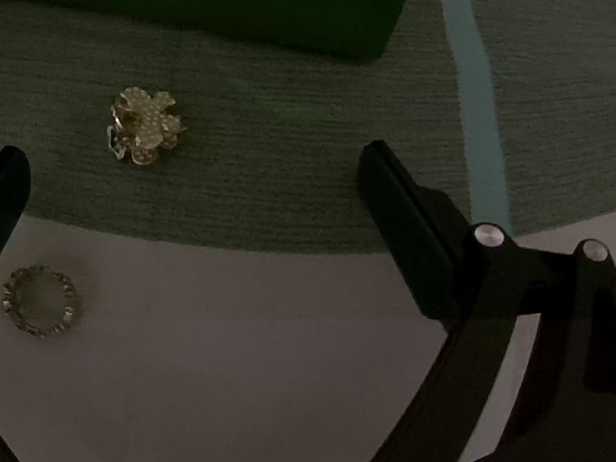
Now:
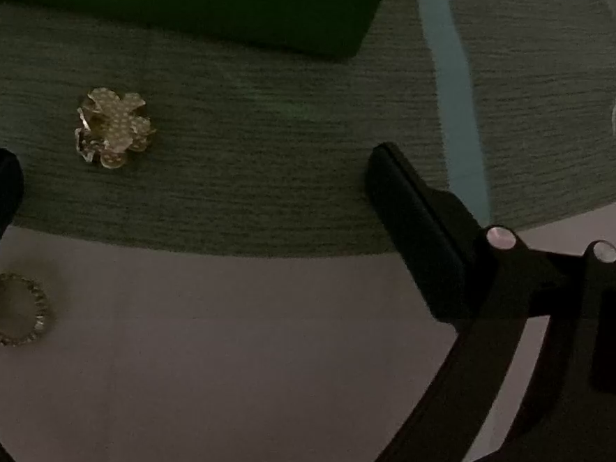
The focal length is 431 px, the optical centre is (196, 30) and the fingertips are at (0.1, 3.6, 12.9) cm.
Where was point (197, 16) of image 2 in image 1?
[227, 18]
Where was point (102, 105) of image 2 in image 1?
[134, 103]
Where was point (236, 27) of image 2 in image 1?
[264, 29]
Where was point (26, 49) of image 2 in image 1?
[59, 49]
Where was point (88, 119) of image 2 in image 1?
[121, 117]
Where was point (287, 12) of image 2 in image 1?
[315, 14]
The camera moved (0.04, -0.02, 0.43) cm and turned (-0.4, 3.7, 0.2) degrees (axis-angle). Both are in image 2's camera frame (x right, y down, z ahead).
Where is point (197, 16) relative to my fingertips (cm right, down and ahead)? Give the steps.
Match in image 1: (227, 18)
Lens distortion: small
Without the rotation = (227, 18) rotated by (0.4, -3.7, -0.2) degrees = (199, 15)
Disparity in x = 199 - 197 = 2 px, too small to triangulate
Depth by eye: about 13.3 cm
Right of the camera = (x - centre x) * depth / focal length = (197 - 196) * 13.3 / 431 = 0.0 cm
Down from the camera = (y - centre y) * depth / focal length = (16 - 30) * 13.3 / 431 = -0.4 cm
From the fingertips = (right, down, depth) - fingertips = (0.0, -0.4, 13.3) - (0.1, 3.6, 12.9) = (-0.1, -4.0, 0.4) cm
Between the fingers? no
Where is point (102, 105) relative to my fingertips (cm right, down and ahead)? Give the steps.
Match in image 1: (134, 103)
Lens distortion: small
Without the rotation = (134, 103) rotated by (0.4, -3.7, -0.2) degrees = (106, 101)
Disparity in x = 106 - 102 = 4 px, too small to triangulate
Depth by eye: about 11.8 cm
Right of the camera = (x - centre x) * depth / focal length = (102 - 196) * 11.8 / 431 = -2.6 cm
Down from the camera = (y - centre y) * depth / focal length = (105 - 30) * 11.8 / 431 = 2.1 cm
From the fingertips = (right, down, depth) - fingertips = (-2.6, 2.1, 11.8) - (0.1, 3.6, 12.9) = (-2.7, -1.5, -1.1) cm
Between the fingers? maybe
